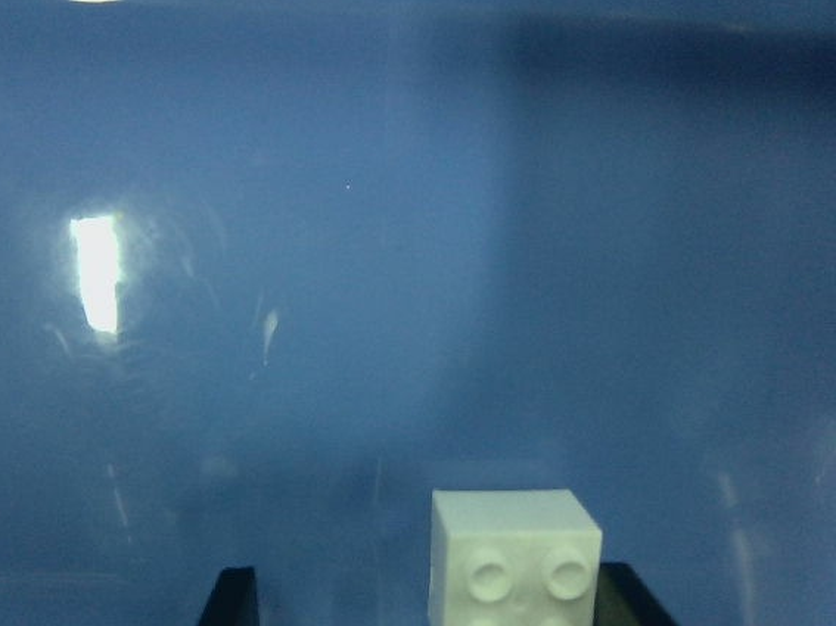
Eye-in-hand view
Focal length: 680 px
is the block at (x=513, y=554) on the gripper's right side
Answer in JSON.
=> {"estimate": true}
